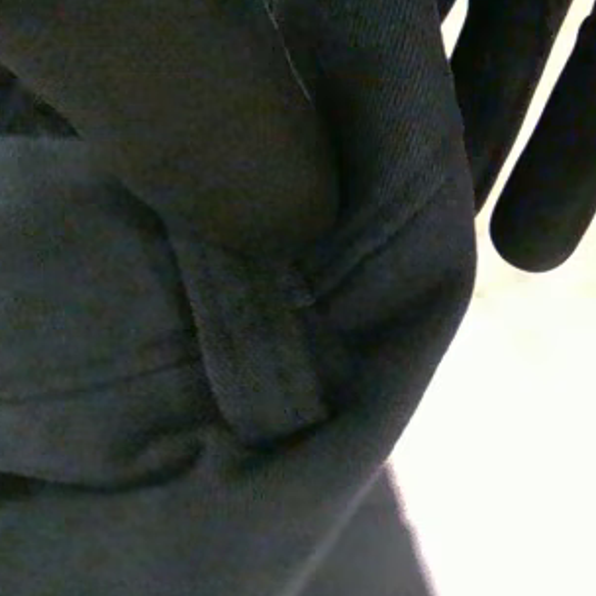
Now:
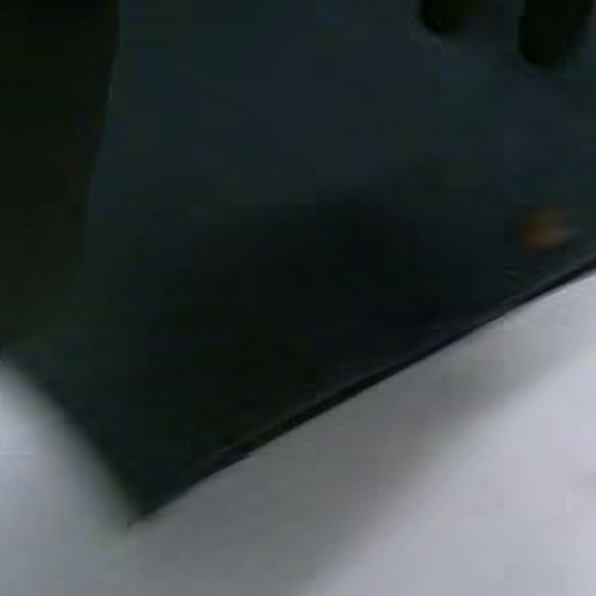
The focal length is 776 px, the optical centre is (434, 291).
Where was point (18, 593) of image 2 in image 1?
out of view
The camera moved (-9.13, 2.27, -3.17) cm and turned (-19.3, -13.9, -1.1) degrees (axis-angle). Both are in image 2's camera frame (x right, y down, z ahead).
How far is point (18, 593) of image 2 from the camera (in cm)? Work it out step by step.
Match in image 1: out of view, so can't triangulate
Depth ≈ 17.9 cm
